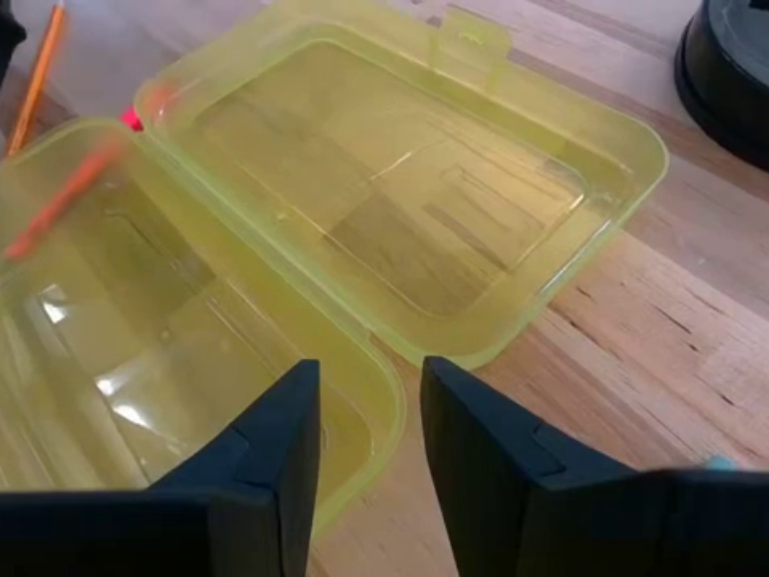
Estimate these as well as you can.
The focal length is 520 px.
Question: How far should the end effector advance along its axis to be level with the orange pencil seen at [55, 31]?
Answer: 309 mm

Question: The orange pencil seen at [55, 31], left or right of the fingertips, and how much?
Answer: Left by 198 mm

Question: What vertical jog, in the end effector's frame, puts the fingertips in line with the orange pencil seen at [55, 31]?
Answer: Up by 100 mm

